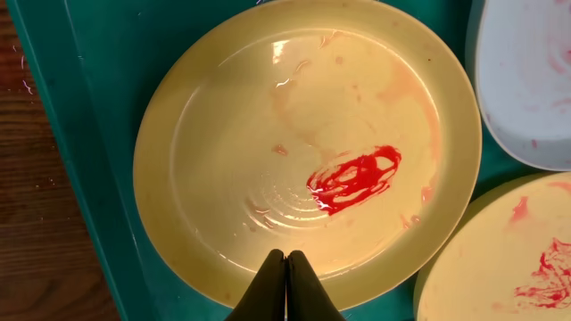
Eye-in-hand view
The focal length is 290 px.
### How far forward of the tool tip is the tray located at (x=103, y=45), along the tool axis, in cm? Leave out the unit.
7.5

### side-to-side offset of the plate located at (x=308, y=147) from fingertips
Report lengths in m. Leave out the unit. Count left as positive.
-0.013

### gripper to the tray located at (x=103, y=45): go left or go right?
left

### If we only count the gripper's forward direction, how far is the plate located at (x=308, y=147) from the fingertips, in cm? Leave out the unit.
8.2

